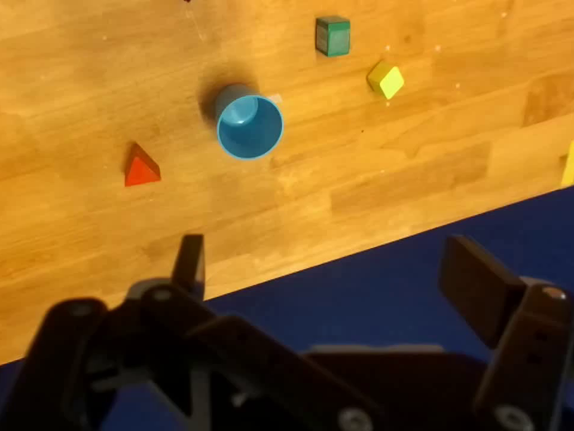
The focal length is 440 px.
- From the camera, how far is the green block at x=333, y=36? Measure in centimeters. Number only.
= 51.3
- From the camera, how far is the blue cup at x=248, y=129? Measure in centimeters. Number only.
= 57.6
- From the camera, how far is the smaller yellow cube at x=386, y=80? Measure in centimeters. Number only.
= 56.6
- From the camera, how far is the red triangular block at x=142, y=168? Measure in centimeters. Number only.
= 54.7
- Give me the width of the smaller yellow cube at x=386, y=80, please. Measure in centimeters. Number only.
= 4.4
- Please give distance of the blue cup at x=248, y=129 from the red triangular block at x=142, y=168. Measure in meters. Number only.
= 0.146
